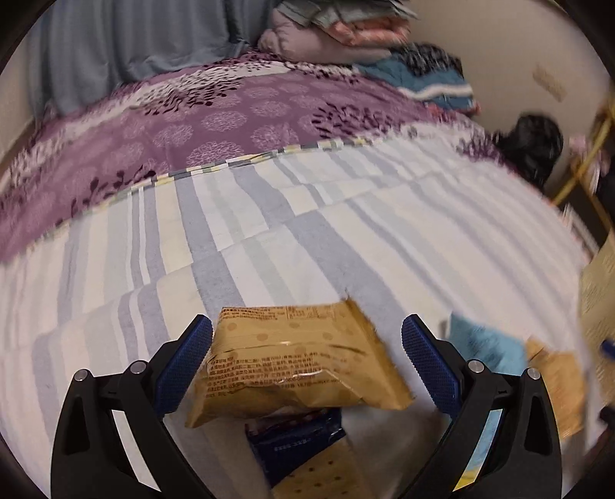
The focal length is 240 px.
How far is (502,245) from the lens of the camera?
0.20 m

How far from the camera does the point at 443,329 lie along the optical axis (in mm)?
140

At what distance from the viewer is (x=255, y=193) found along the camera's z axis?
0.945 ft

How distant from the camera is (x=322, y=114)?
1.587 ft

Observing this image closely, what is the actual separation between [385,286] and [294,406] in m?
0.10

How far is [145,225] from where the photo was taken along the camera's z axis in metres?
0.24

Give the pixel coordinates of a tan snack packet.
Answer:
(296, 365)

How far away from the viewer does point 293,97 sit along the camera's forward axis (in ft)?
1.74

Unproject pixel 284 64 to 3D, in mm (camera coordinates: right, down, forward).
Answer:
(-83, -757, 734)

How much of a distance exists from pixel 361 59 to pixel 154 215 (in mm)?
1108

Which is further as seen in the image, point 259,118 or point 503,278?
point 259,118

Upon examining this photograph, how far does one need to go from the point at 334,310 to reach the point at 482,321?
130mm

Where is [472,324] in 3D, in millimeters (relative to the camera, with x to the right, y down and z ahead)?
(102, 45, 113)

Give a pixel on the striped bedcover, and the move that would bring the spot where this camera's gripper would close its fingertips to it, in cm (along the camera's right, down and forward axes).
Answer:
[308,230], offset (0.3, -5.2, 6.1)

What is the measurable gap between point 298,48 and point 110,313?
1093 millimetres

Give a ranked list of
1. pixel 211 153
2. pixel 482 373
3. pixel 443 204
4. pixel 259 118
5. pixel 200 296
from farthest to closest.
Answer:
pixel 259 118
pixel 211 153
pixel 443 204
pixel 200 296
pixel 482 373

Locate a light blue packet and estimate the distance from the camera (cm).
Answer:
(488, 346), 9.5 cm

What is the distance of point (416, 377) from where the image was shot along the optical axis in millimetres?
120

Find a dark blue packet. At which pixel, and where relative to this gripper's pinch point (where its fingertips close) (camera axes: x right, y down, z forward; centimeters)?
(296, 441), offset (-0.4, 5.3, -4.7)

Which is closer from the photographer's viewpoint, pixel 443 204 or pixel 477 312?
pixel 477 312

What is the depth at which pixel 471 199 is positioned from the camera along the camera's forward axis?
260 millimetres
